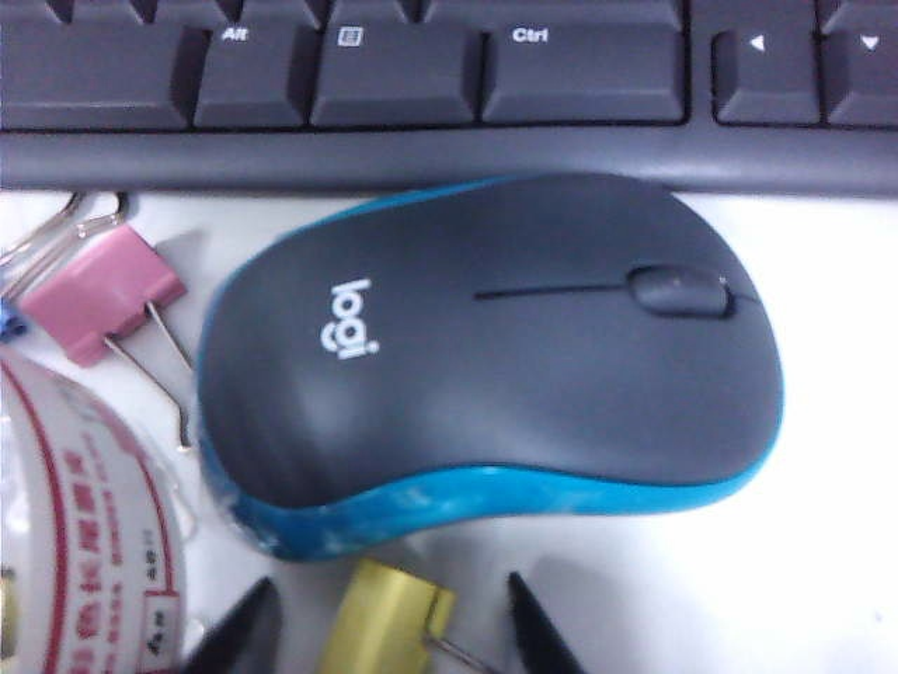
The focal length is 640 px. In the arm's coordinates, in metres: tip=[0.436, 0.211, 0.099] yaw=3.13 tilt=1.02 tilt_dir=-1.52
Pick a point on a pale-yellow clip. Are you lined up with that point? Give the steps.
Pale-yellow clip: at (386, 618)
Where the gripper would land if lowered straight down: (397, 583)
Offset right in the picture ≈ -0.001 m
Offset up in the picture ≈ -0.005 m
Picture right, in the arm's axes = (cos(yaw), sin(yaw)) = (cos(3.13), sin(3.13)) = (-1.000, 0.012)
Picture up, in the arm's axes = (-sin(yaw), cos(yaw)) = (-0.012, -1.000)
Move = offset right · picture right + offset up · picture up = -0.001 · (-1.000, 0.012) + (-0.005) · (-0.012, -1.000) = (0.001, 0.005) m
New position = tip + move = (0.436, 0.211) + (0.001, 0.005) = (0.437, 0.216) m
Length of the move = √(0.001² + 0.005²) = 0.005 m
Lined up (within 0.02 m)? 0.005 < 0.02, so yes
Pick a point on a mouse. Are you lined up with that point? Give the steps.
Mouse: at (491, 365)
Where the gripper would land if lowered straight down: (397, 583)
Offset right in the picture ≈ 0.016 m
Offset up in the picture ≈ 0.025 m
Picture right, in the arm's axes = (cos(yaw), sin(yaw)) = (cos(3.13), sin(3.13)) = (-1.000, 0.012)
Picture up, in the arm's axes = (-sin(yaw), cos(yaw)) = (-0.012, -1.000)
Move = offset right · picture right + offset up · picture up = 0.016 · (-1.000, 0.012) + 0.025 · (-0.012, -1.000) = (-0.016, -0.025) m
New position = tip + move = (0.436, 0.211) + (-0.016, -0.025) = (0.420, 0.186) m
Length of the move = √((-0.016)² + (-0.025)²) = 0.030 m
Lined up (within 0.02 m)? 0.030 ≥ 0.02, so no
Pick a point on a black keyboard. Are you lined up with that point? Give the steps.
Black keyboard: at (423, 84)
Where the gripper would land if lowered straight down: (397, 583)
Offset right in the picture ≈ 0.003 m
Offset up in the picture ≈ 0.088 m
Picture right, in the arm's axes = (cos(yaw), sin(yaw)) = (cos(3.13), sin(3.13)) = (-1.000, 0.012)
Picture up, in the arm's axes = (-sin(yaw), cos(yaw)) = (-0.012, -1.000)
Move = offset right · picture right + offset up · picture up = 0.003 · (-1.000, 0.012) + 0.088 · (-0.012, -1.000) = (-0.004, -0.088) m
New position = tip + move = (0.436, 0.211) + (-0.004, -0.088) = (0.432, 0.123) m
Length of the move = √((-0.004)² + (-0.088)²) = 0.088 m
Lined up (within 0.02 m)? 0.088 ≥ 0.02, so no
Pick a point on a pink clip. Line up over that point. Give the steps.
Pink clip: at (103, 295)
Where the gripper would land if lowered straight down: (397, 583)
Offset right in the picture ≈ -0.063 m
Offset up in the picture ≈ 0.053 m
Picture right, in the arm's axes = (cos(yaw), sin(yaw)) = (cos(3.13), sin(3.13)) = (-1.000, 0.012)
Picture up, in the arm's axes = (-sin(yaw), cos(yaw)) = (-0.012, -1.000)
Move = offset right · picture right + offset up · picture up = -0.063 · (-1.000, 0.012) + 0.053 · (-0.012, -1.000) = (0.062, -0.054) m
New position = tip + move = (0.436, 0.211) + (0.062, -0.054) = (0.498, 0.157) m
Length of the move = √(0.062² + (-0.054)²) = 0.082 m
Lined up before the move (within 0.02 m)? 0.082 ≥ 0.02, so no
